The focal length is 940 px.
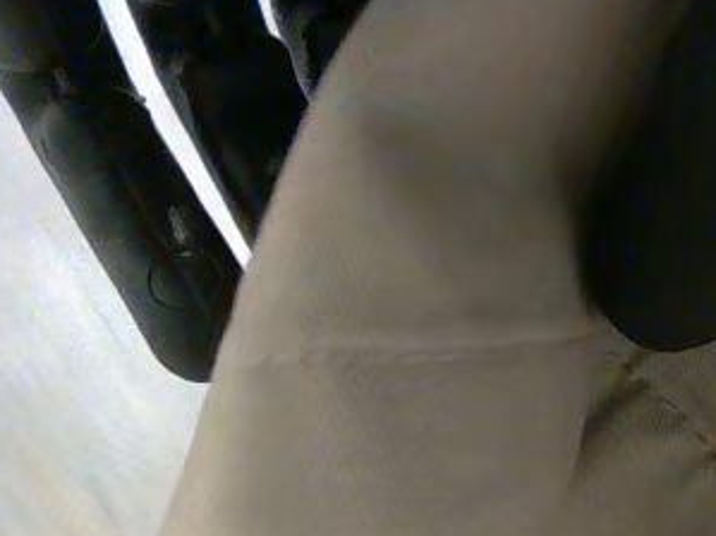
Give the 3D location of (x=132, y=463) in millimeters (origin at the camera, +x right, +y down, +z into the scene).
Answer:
(-169, 149, 720)

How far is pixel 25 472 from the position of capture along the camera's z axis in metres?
0.725

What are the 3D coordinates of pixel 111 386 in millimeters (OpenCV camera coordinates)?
(-192, 94, 754)

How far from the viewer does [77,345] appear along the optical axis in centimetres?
77.6

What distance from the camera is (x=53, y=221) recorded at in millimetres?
837

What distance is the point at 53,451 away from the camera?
732mm

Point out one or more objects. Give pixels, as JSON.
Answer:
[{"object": "garment", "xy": [408, 498]}]

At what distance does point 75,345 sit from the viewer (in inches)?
30.54

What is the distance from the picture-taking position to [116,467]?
0.720 metres

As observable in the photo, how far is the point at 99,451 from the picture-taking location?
0.728 meters

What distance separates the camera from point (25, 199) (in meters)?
0.851
